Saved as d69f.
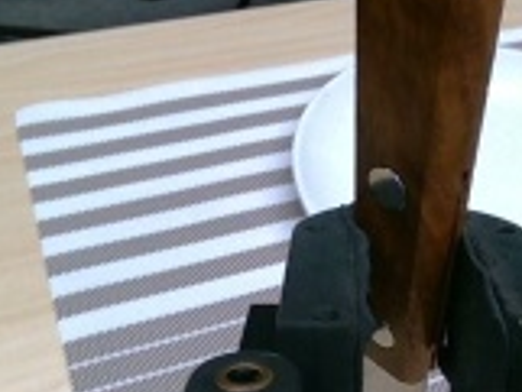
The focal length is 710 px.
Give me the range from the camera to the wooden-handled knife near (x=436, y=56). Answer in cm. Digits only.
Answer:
7.5
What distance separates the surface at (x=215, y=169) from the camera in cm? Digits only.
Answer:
34.5
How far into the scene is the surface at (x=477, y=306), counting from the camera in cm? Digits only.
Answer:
8.4
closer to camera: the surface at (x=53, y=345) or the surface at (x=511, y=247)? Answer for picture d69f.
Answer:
surface at (x=511, y=247)
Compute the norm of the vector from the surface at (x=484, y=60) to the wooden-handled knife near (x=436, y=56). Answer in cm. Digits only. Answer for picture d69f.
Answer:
0.6
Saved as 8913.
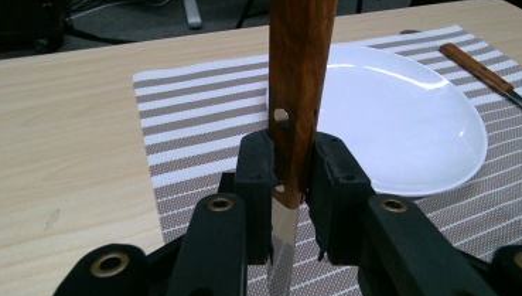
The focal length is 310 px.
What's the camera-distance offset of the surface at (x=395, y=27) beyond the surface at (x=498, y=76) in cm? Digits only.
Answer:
6.7
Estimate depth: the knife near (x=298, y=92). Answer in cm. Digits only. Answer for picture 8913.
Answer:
8.2
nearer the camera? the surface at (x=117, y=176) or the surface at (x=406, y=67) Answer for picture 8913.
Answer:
surface at (x=117, y=176)
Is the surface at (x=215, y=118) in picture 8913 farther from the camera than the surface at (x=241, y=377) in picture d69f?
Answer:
Yes.
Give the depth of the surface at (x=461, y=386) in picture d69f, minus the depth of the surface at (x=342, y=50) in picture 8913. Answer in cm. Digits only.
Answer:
-25.6
